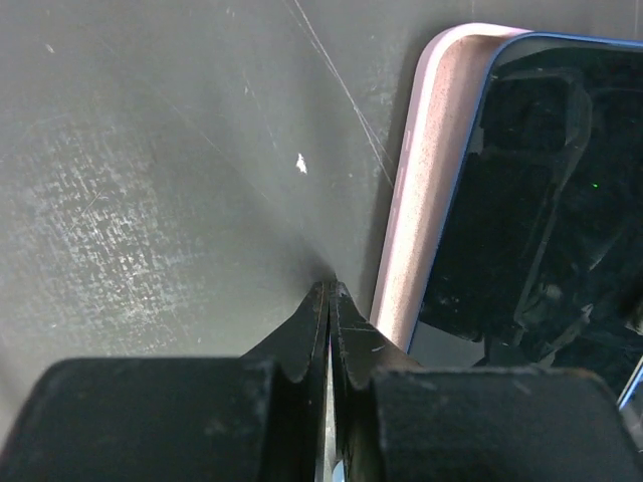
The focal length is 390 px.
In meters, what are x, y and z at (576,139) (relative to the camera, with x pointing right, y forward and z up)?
(0.080, 0.124, 0.033)

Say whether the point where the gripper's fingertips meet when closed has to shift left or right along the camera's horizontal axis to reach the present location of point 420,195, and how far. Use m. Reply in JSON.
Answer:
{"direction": "right", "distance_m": 0.032}

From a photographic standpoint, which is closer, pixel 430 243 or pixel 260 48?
pixel 260 48

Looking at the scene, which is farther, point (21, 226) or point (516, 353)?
point (516, 353)

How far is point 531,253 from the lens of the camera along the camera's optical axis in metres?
0.14

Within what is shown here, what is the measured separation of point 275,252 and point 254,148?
38mm

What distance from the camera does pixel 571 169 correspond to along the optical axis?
12.7 cm

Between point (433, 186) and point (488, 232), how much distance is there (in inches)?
1.05

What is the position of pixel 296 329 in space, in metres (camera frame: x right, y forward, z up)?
(-0.007, 0.097, -0.022)

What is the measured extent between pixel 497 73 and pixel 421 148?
0.03 meters

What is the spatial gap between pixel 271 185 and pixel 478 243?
7.7 cm

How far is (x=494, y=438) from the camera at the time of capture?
0.099 feet

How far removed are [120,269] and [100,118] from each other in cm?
5.1

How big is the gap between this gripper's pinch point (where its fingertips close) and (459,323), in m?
0.05

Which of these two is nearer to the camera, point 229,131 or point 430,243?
point 229,131

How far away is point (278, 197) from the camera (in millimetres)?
134

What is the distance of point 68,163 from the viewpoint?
0.12m

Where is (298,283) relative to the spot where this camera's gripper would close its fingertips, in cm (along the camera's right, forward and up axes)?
(-1.1, -0.1, 0.3)

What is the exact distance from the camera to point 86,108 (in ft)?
0.38

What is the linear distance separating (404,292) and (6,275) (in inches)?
5.53

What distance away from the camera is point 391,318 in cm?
15.5

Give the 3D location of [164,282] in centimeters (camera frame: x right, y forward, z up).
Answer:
(-5.8, 14.0, -1.5)

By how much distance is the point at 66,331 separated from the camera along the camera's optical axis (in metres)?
0.14

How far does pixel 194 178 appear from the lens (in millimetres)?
128

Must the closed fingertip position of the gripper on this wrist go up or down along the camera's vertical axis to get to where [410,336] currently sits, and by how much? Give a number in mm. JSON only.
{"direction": "down", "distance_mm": 20}
